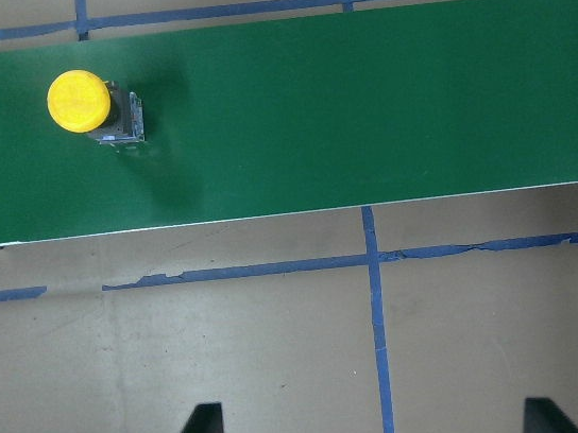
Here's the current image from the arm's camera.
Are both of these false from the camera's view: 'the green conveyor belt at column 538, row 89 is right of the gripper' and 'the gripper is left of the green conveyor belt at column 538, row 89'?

no

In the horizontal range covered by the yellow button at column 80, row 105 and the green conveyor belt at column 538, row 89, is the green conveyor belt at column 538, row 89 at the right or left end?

right

